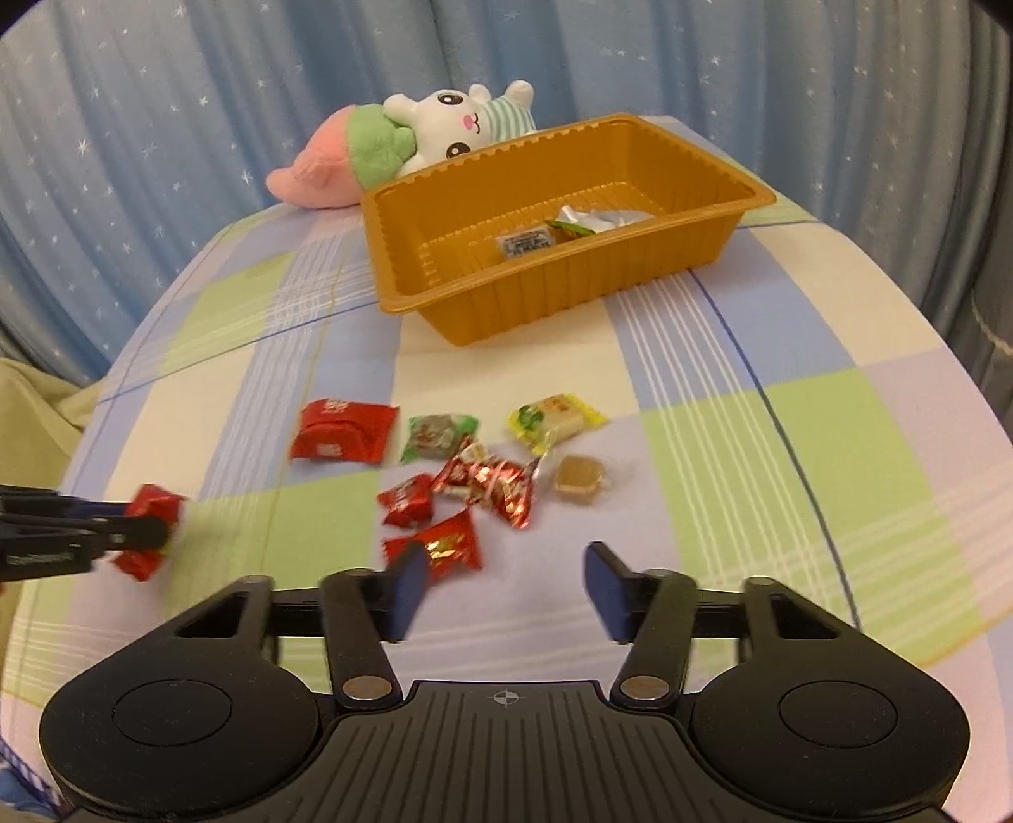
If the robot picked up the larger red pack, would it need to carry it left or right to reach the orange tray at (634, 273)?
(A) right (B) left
A

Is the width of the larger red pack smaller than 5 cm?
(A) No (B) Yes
B

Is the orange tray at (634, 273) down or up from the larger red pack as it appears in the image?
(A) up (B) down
A

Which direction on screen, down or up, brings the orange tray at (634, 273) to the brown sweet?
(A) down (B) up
A

